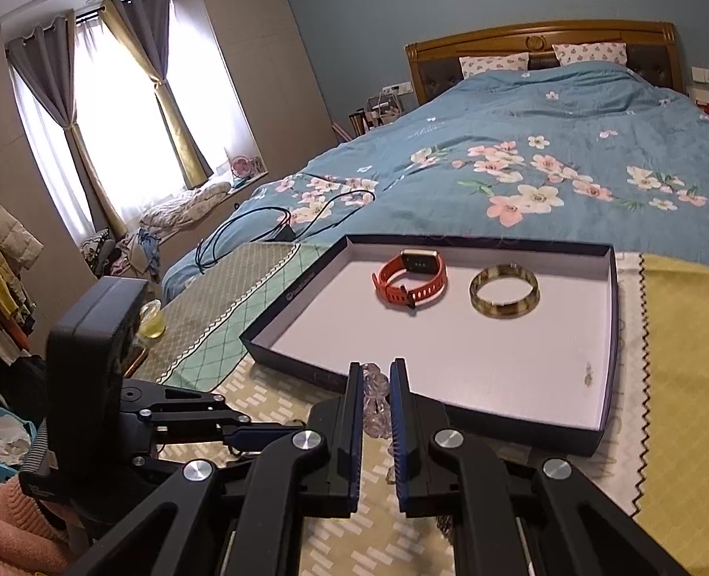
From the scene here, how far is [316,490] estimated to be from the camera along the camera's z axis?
2.67 inches

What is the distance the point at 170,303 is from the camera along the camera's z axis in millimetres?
502

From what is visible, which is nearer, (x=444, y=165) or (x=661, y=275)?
(x=661, y=275)

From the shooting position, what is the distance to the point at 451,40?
179.4cm

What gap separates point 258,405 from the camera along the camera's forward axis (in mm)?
279

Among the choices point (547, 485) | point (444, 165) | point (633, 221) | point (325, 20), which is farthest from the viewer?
point (325, 20)

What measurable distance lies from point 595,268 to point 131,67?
288.5 centimetres

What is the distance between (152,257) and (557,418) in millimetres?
2222

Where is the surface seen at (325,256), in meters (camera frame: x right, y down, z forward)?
(-0.033, -0.036, 0.398)

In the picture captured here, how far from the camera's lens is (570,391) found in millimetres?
191

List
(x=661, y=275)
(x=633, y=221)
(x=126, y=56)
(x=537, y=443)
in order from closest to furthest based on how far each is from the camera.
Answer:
(x=537, y=443) < (x=661, y=275) < (x=633, y=221) < (x=126, y=56)

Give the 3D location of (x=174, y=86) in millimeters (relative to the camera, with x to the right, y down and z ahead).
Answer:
(-1366, -1491, 2053)

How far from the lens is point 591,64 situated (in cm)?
121.8

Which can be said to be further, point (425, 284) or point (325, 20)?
point (325, 20)

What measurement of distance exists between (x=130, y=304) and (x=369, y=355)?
0.20m

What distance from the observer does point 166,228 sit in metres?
2.00

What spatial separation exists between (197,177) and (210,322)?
235.2 centimetres

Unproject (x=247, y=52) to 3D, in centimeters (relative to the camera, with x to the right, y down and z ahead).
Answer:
(-82.9, -175.7, 211.9)

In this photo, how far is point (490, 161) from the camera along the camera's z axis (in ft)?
2.24

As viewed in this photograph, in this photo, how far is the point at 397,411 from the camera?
0.09m

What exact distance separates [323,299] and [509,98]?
1.46 metres

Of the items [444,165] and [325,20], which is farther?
[325,20]

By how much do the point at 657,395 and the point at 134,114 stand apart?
2852 mm
